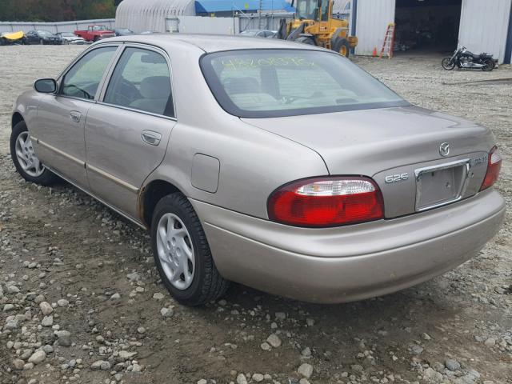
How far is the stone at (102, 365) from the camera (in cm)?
267.1
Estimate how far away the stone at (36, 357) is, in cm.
271.7
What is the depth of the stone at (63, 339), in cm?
287.9
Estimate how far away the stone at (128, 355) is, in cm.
276.6
